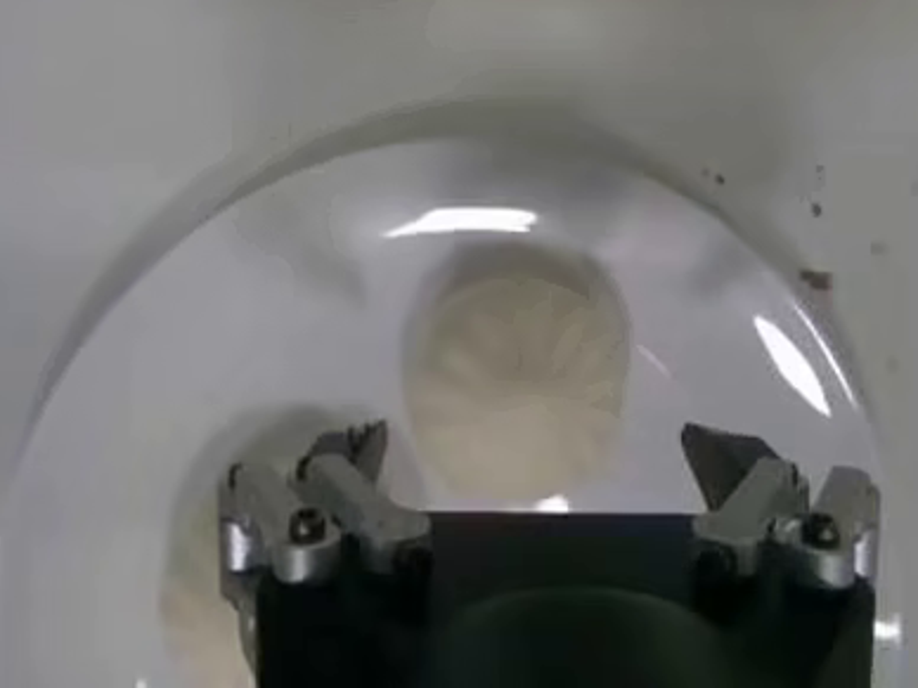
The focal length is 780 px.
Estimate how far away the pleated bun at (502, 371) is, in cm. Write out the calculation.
Physical size ≈ 8.6 cm
Edge pixels: (404, 363), (626, 383)
Apparent size = √((626 - 404)² + (383 - 363)²) = 223 px
Depth = focal length · physical size / apparent size = 780 · 8.6 / 223 = 30.1 cm
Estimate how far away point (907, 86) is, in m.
0.336
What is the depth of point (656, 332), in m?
0.305
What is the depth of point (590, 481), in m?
0.297
